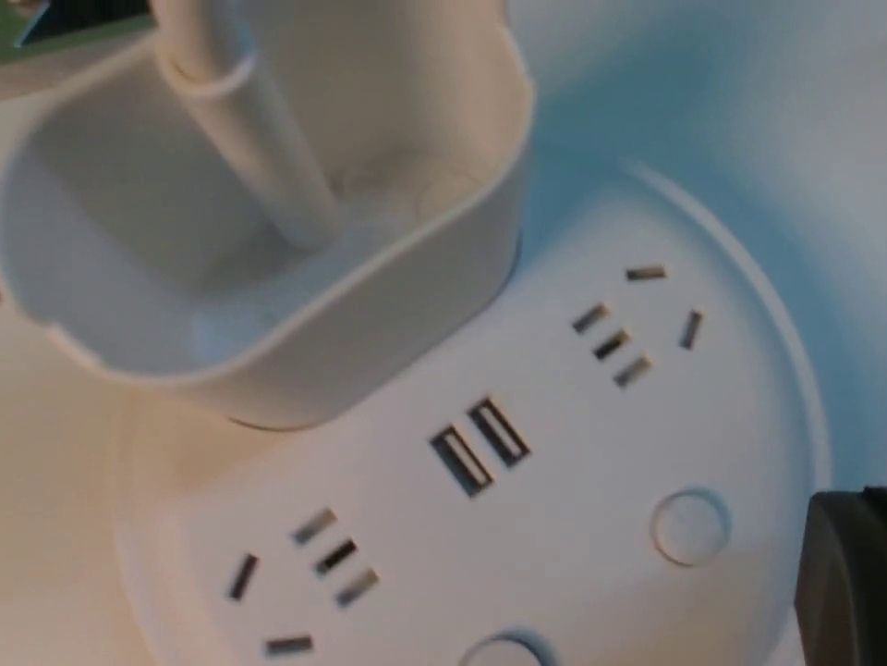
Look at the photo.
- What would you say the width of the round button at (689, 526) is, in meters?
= 0.013
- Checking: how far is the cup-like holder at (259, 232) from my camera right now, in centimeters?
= 14.6
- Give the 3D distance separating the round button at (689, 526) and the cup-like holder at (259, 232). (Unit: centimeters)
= 9.0
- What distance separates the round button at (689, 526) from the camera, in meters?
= 0.139
